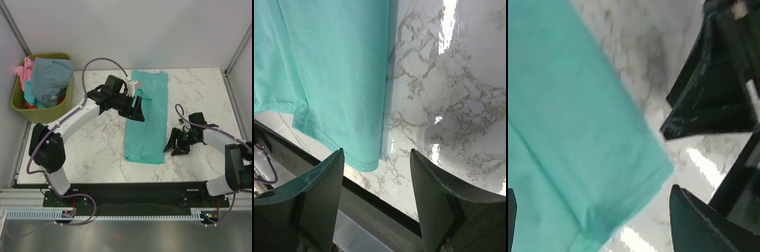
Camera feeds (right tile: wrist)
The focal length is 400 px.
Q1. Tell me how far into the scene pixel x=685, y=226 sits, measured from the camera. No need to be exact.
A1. 0.13 m

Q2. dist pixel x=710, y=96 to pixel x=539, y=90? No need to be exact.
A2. 0.14 m

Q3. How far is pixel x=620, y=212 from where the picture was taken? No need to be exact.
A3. 0.35 m

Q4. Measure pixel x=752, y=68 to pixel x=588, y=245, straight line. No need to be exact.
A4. 0.20 m

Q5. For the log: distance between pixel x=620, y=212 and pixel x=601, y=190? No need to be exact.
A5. 0.03 m

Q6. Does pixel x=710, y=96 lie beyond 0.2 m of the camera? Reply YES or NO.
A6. YES

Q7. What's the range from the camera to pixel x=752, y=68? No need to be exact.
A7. 0.29 m

